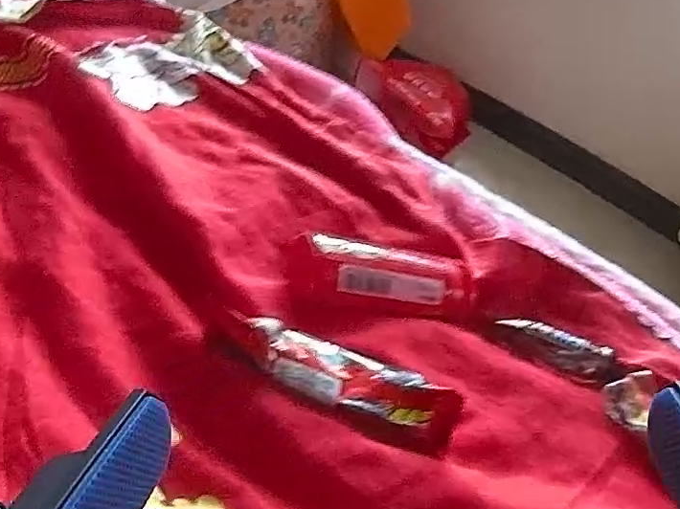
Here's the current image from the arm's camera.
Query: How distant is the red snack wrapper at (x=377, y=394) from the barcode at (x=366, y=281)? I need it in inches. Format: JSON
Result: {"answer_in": 2}
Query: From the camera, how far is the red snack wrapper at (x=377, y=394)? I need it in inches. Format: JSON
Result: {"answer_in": 9}
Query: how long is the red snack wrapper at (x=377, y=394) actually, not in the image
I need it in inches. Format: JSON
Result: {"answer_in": 4}
